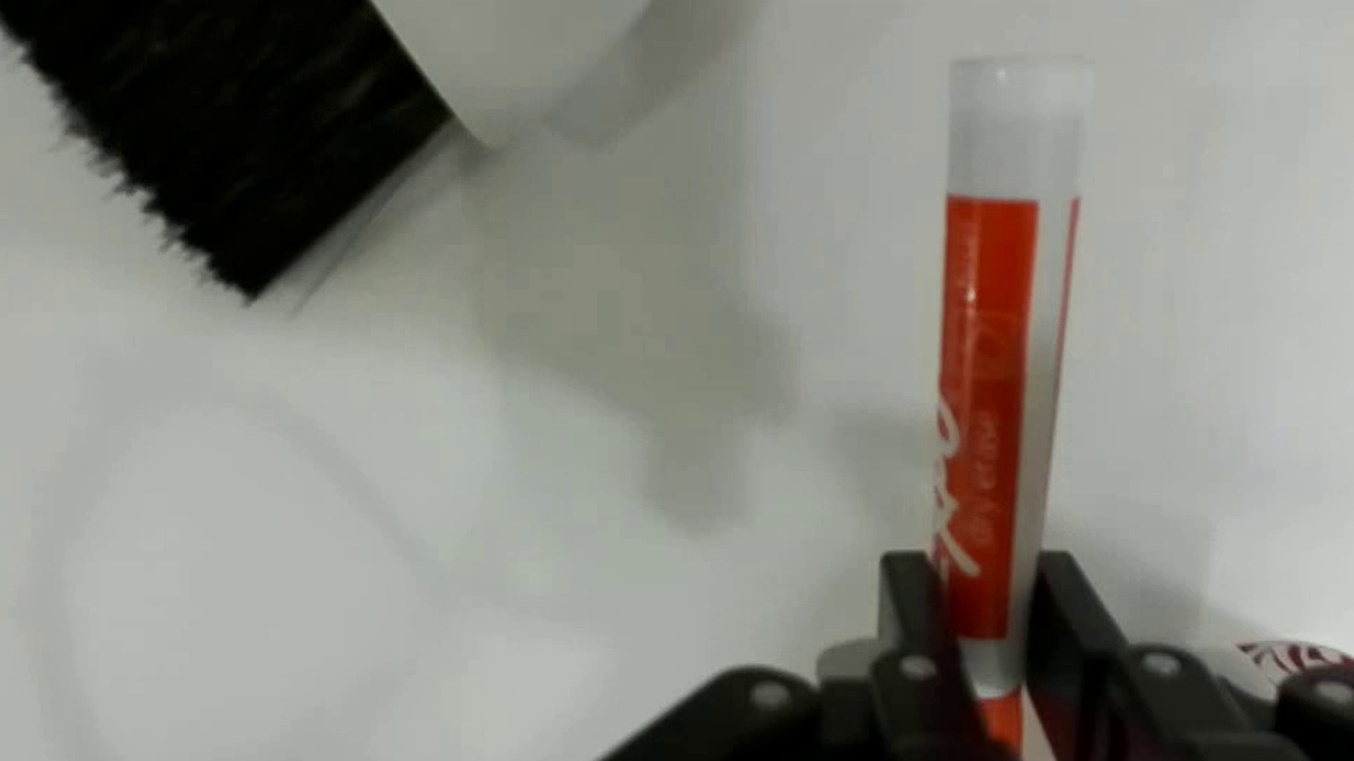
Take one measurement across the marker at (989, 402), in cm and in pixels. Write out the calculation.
Real size: about 1.7 cm
Endpoints: (936, 399), (1058, 408)
Apparent size = sqrt((1058 - 936)^2 + (408 - 399)^2) = 122 px
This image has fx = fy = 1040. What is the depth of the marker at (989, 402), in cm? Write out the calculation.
Distance = focal length * real size / apparent size = 1040 * 1.7 / 122 = 14.5 cm
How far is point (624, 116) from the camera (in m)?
0.193
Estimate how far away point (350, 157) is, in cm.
18.2
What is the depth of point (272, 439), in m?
0.221
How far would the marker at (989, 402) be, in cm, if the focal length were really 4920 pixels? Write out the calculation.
Distance = focal length * real size / apparent size = 4920 * 1.7 / 122 = 68.6 cm
